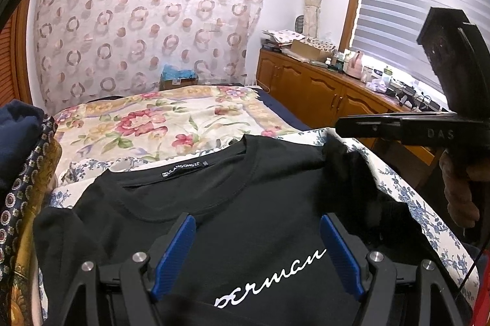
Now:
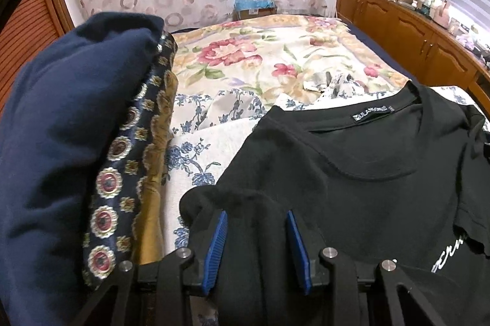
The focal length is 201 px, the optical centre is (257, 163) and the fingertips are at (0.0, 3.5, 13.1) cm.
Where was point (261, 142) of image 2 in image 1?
[90, 193]
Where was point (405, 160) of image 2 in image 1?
[191, 206]
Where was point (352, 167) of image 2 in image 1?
[143, 212]
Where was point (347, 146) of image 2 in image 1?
[147, 197]
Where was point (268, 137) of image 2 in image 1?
[95, 190]
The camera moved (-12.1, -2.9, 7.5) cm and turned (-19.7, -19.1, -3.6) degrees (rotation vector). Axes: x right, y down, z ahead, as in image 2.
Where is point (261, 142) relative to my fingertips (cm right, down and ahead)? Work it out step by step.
Match in image 1: (90, 193)
Lens distortion: too large to triangulate
Depth ~ 14.4 cm
Right of the camera = (x - centre x) * depth / focal length = (261 - 257) * 14.4 / 201 = 0.3 cm
Down from the camera = (y - centre y) * depth / focal length = (142 - 163) * 14.4 / 201 = -1.5 cm
From the fingertips = (right, down, depth) - fingertips = (0.3, -1.5, 14.4) - (0.0, 3.5, 13.1) = (0.3, -5.0, 1.3) cm
Between the fingers? no
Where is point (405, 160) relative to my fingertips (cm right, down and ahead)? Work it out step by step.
Match in image 1: (191, 206)
Lens distortion: too large to triangulate
Depth ~ 13.7 cm
Right of the camera ~ 12.7 cm
Down from the camera ~ -0.2 cm
From the fingertips = (right, down, depth) - fingertips = (12.7, -0.2, 13.7) - (0.0, 3.5, 13.1) = (12.7, -3.7, 0.6) cm
Between the fingers? no
